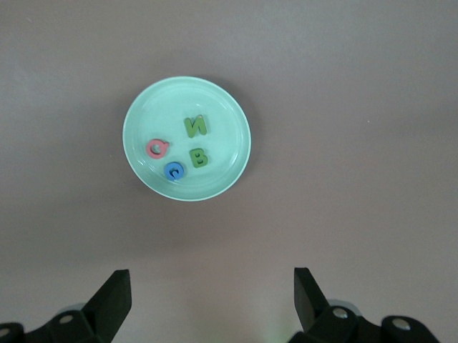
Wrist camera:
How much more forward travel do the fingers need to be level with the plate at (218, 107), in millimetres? 281 mm
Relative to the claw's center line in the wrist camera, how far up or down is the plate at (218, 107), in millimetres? Up by 129 mm
